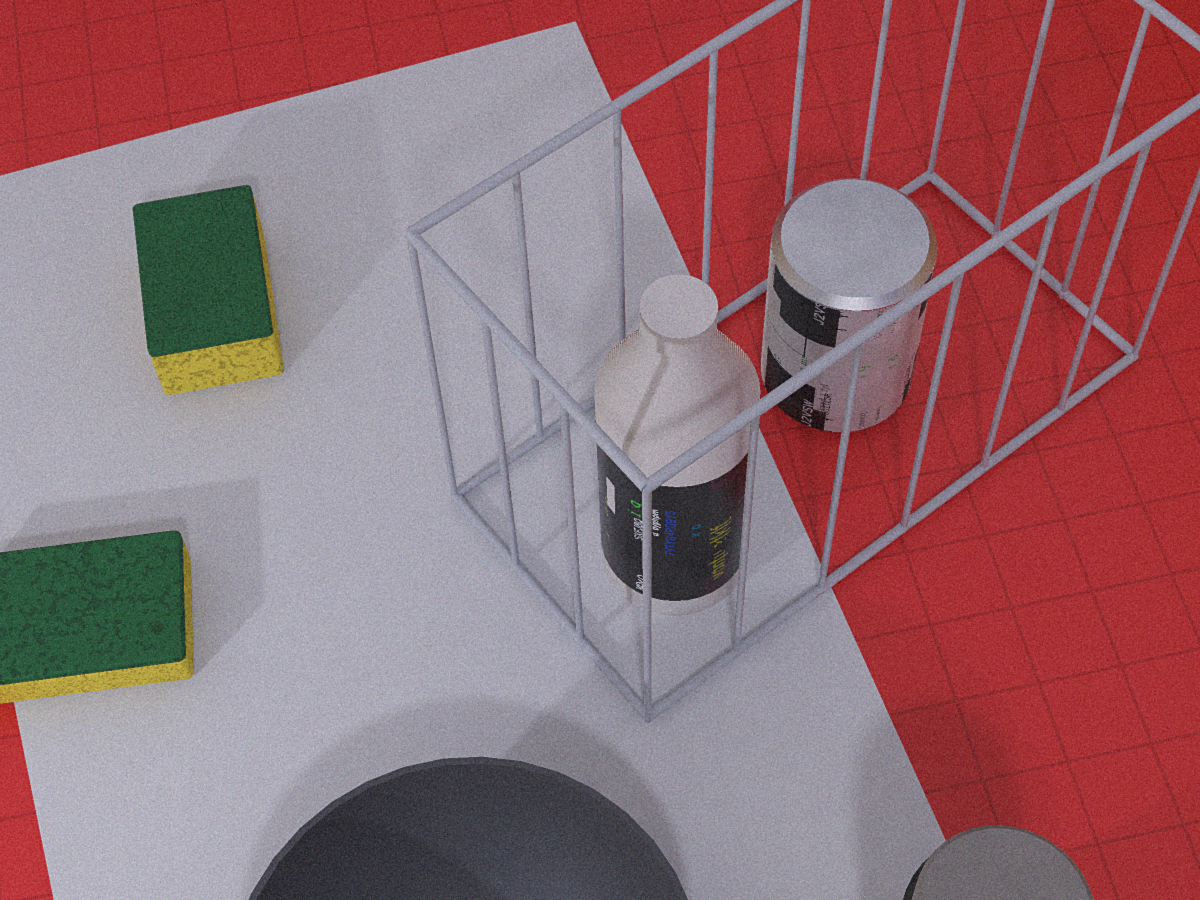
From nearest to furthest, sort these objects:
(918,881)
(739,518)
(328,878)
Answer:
(918,881) < (328,878) < (739,518)

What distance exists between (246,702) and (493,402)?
0.20m

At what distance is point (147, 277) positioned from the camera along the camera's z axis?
38.20 inches

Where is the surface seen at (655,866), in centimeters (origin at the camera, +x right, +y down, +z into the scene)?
(2.2, 16.4, 78.4)

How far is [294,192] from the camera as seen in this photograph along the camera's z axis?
104.7cm

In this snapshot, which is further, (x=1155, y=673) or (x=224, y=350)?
(x=224, y=350)

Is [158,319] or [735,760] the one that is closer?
[735,760]

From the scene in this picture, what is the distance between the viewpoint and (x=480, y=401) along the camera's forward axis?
0.98m

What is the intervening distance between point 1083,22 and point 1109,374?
23.7cm

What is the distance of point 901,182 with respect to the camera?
104.2 centimetres

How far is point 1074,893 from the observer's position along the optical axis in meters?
0.70

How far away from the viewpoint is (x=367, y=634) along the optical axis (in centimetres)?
91.2

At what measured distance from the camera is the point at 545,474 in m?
0.95

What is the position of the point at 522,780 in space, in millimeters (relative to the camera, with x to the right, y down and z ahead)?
(-31, 134, 807)

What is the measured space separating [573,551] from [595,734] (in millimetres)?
101

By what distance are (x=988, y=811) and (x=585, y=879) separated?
18.0 centimetres

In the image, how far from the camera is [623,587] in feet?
2.99
